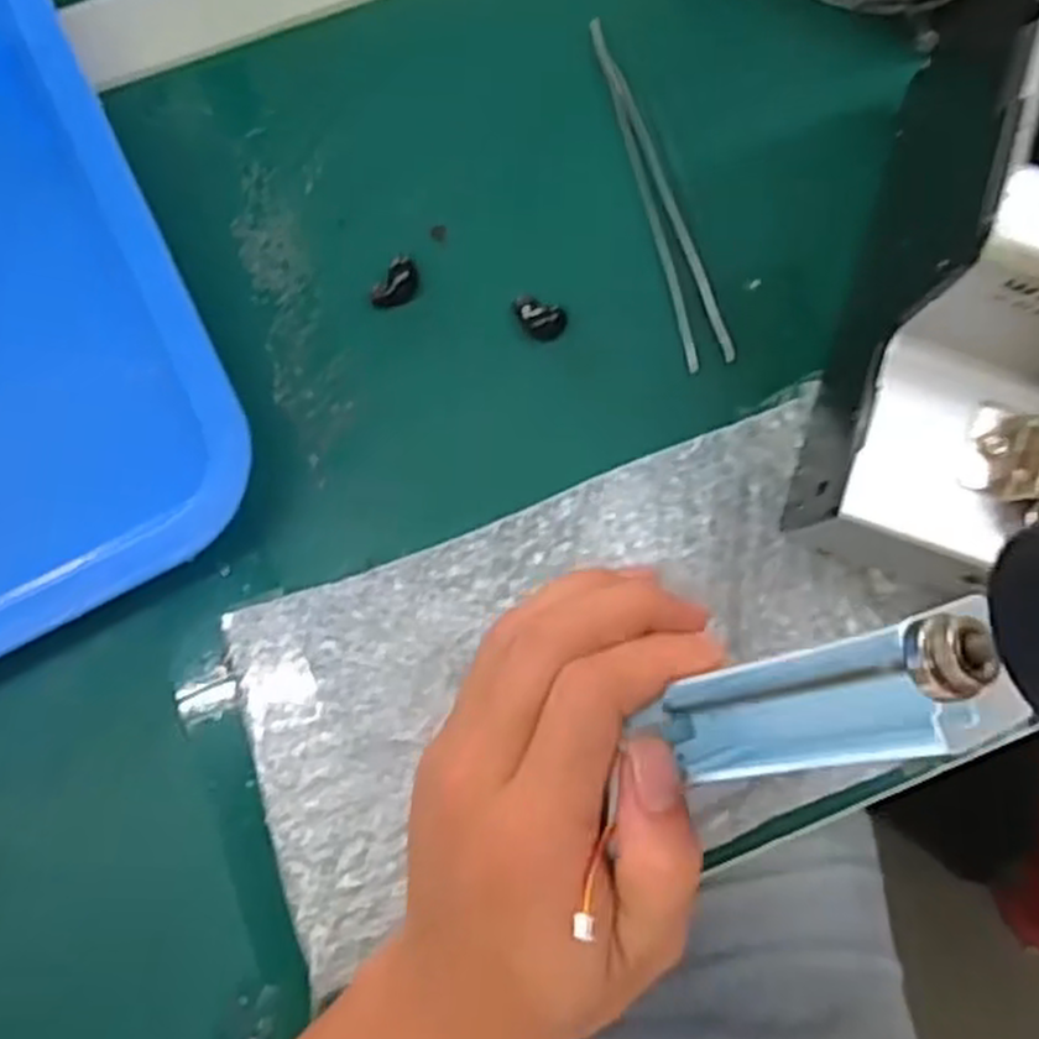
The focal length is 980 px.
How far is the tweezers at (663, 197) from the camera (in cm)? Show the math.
Opposite edges: (597, 18), (699, 368)
Physical span parallel to the image plane ~ 13.8 cm
Apparent span = sqrt((699 - 597)**2 + (368 - 18)**2) = 365 px
Depth = focal length * physical span / apparent span = 980 * 13.8 / 365 = 37.1 cm
